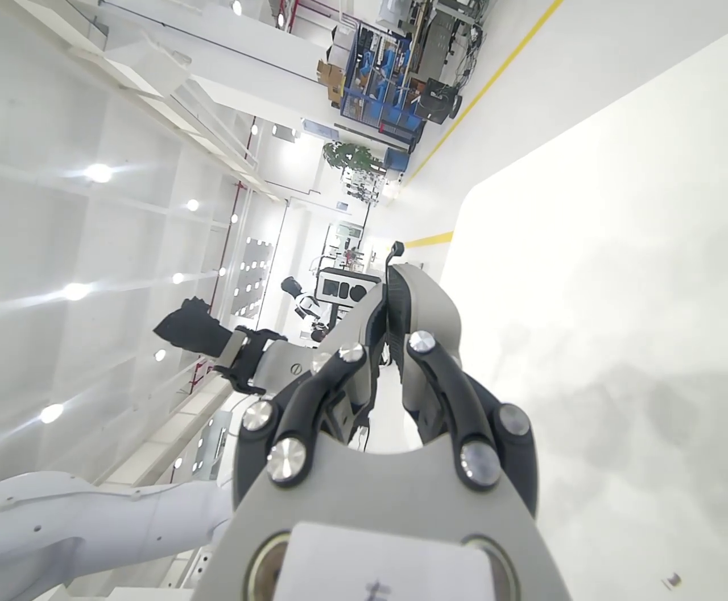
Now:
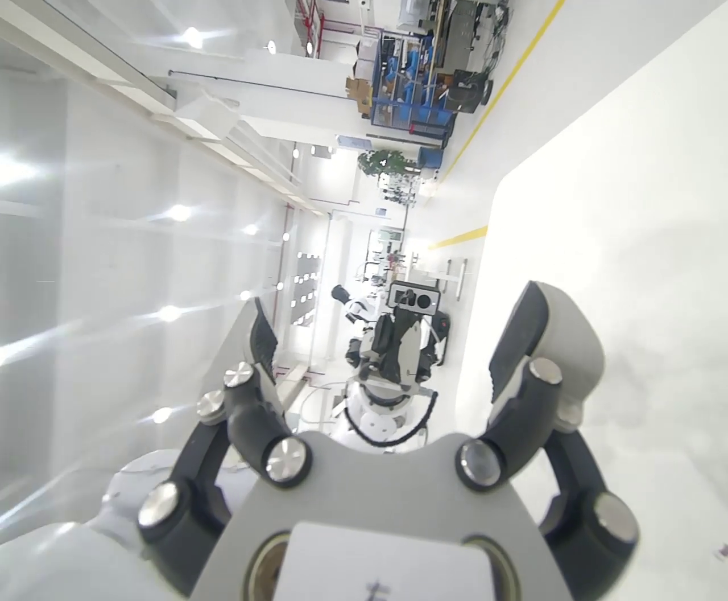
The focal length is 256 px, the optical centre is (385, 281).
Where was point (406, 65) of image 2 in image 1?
[382, 62]
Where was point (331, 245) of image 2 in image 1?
[286, 233]
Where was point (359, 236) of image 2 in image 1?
[317, 228]
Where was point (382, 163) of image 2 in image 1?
[348, 156]
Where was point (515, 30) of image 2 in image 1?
[487, 53]
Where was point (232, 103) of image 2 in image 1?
[182, 58]
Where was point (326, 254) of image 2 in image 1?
[279, 242]
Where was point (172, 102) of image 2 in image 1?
[101, 39]
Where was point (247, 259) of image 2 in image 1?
[184, 238]
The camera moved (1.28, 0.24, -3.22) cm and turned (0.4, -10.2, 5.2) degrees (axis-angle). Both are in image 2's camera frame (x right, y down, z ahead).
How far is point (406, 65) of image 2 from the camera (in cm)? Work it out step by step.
Match in image 1: (382, 62)
Lens distortion: small
Corrected for the turn = (382, 62) rotated by (-0.4, 10.2, -5.2) degrees = (408, 63)
Shift in x = 408 - 406 = 2 px, too small to triangulate
Depth by eye: about 392.5 cm
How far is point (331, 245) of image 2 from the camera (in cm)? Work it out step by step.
Match in image 1: (286, 233)
Lens distortion: small
Corrected for the turn = (286, 233) rotated by (-0.4, 10.2, -5.2) degrees = (332, 244)
Shift in x = 332 - 331 = 1 px, too small to triangulate
Depth by eye: about 703.0 cm
